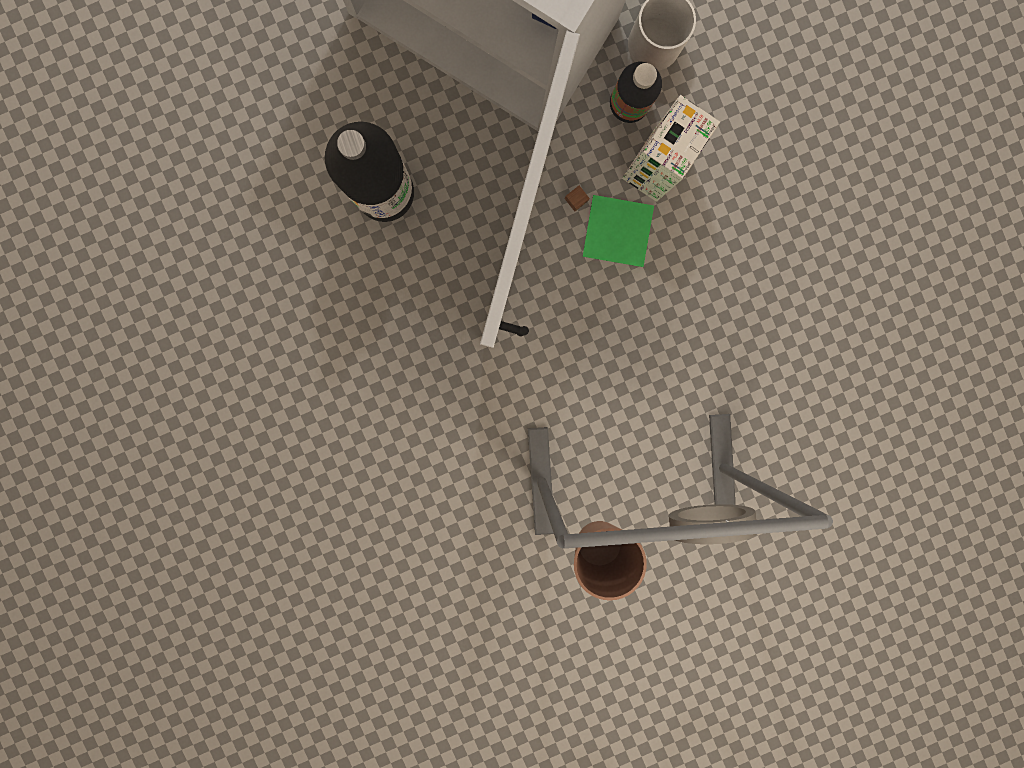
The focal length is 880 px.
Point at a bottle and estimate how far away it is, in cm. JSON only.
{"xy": [635, 92], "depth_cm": 118.7}
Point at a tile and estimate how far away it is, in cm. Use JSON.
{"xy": [618, 231], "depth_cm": 130.0}
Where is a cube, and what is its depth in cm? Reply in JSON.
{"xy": [577, 198], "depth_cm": 127.5}
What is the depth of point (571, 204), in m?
1.28
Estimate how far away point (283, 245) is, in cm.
129.3
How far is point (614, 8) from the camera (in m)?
1.13
